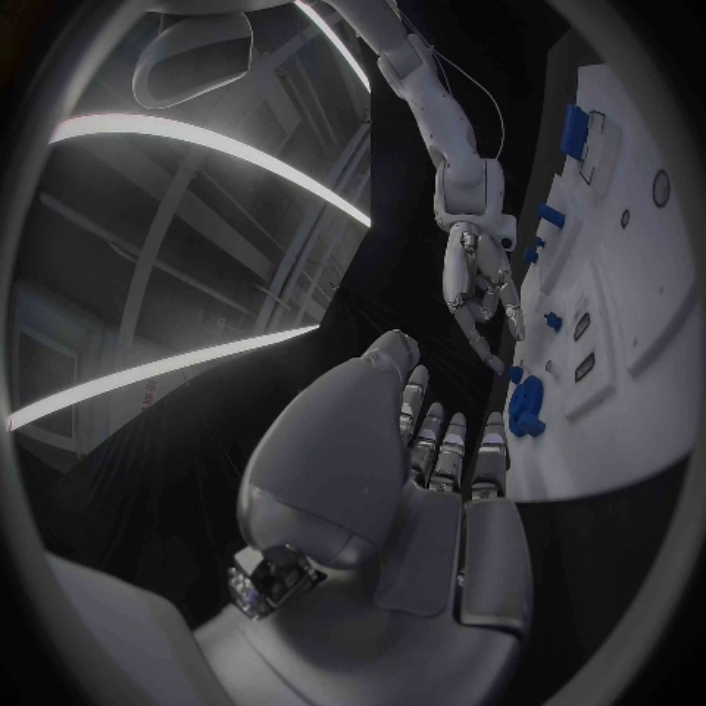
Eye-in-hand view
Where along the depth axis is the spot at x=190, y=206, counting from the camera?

The depth at the spot at x=190, y=206 is 139 centimetres.

